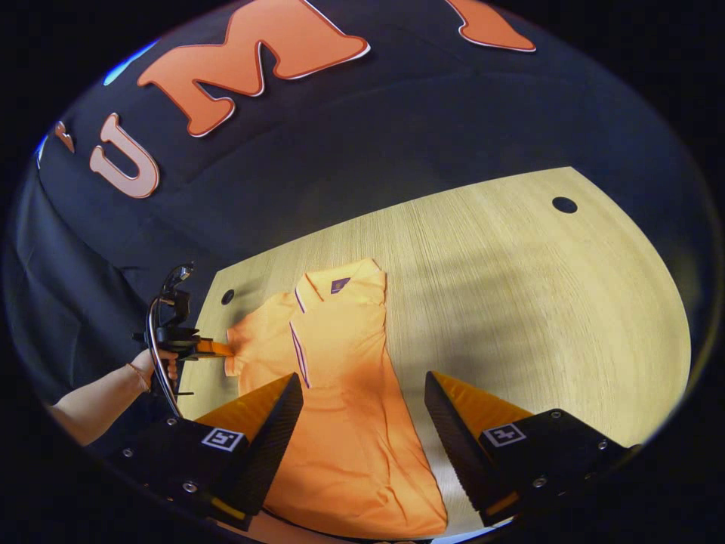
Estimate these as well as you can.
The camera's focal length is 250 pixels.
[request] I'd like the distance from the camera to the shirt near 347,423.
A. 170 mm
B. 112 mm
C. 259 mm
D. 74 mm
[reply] C
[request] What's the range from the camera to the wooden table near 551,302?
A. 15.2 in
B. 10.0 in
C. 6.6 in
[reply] B
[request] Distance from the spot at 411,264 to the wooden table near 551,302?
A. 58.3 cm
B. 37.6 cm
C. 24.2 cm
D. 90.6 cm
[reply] C
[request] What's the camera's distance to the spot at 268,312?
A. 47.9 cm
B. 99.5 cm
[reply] A
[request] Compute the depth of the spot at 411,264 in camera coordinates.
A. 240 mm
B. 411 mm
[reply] B
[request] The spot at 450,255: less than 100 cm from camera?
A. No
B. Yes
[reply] B
